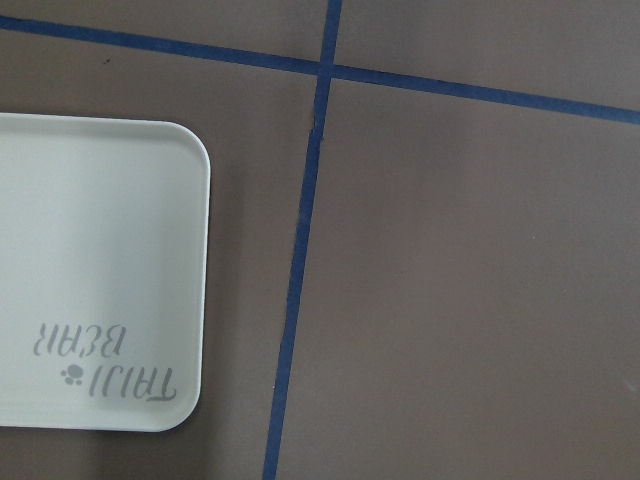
Looking through the camera, point x=68, y=125 is about 335 mm away.
The distance from the camera to point x=553, y=184 comes out to 360 mm.
The camera is separated from point x=551, y=121 by 359 mm.
Looking through the camera, point x=421, y=194 is about 355 mm away.
Going straight from point x=68, y=125 to point x=551, y=121 covers 363 mm.
